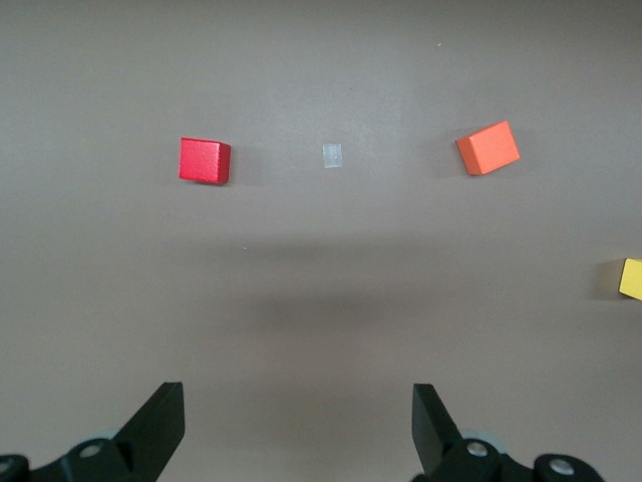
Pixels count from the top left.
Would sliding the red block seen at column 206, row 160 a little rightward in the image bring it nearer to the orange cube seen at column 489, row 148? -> yes
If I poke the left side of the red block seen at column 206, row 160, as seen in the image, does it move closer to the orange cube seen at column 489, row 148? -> yes
